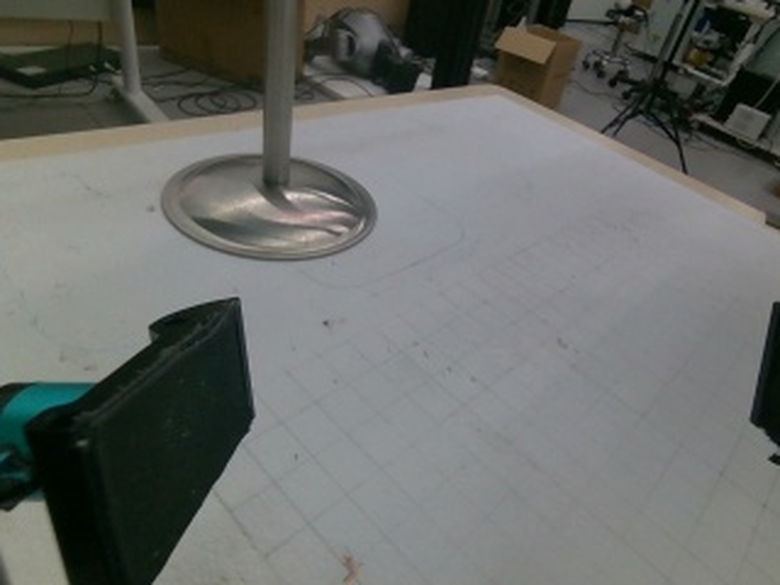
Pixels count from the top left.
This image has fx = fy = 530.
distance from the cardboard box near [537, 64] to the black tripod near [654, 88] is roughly 921 millimetres
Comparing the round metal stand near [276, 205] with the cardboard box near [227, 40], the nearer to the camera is the round metal stand.
